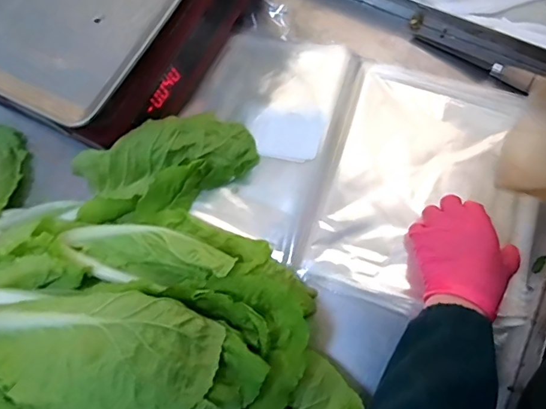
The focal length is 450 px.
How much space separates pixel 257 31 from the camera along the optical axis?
1.918ft

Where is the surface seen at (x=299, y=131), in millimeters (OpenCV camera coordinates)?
(31, -84, 513)

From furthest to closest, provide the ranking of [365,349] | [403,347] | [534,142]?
[365,349]
[534,142]
[403,347]

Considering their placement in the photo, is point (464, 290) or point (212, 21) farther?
point (212, 21)

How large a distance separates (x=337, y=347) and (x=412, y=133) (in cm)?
25.4

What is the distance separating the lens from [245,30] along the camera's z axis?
1.927 ft

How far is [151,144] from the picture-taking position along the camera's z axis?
0.528 metres

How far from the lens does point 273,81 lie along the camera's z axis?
548 mm

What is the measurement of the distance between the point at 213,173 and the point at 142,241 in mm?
104

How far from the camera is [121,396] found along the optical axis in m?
0.396

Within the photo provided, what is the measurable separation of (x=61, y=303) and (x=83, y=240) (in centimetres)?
6.3

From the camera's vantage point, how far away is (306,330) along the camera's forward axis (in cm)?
43.3

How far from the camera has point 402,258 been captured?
1.619ft

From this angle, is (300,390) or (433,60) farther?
(433,60)

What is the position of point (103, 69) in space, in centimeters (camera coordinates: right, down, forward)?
(-17.9, -14.7, 50.6)

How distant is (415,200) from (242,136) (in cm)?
21.2

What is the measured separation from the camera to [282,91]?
1.766ft

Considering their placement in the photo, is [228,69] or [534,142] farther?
[228,69]

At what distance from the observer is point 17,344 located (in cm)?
43.7

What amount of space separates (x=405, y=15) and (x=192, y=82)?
288mm

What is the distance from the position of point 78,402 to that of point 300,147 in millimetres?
301

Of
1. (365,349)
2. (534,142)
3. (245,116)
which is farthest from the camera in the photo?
(245,116)

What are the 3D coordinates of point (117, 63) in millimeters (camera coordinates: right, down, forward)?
(-166, -154, 507)
